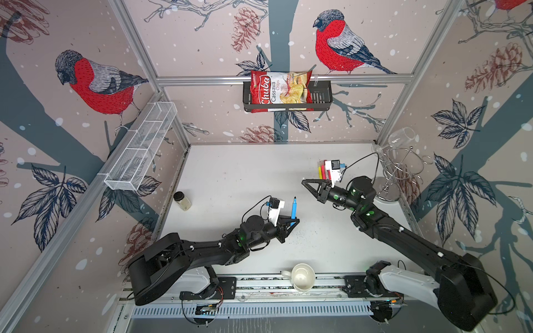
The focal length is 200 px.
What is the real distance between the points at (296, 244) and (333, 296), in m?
0.219
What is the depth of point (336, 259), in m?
0.821
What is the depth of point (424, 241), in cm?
48.9
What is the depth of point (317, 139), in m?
1.262
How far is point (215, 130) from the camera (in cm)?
121.0
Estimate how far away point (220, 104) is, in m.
1.085
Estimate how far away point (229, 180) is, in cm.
106.8
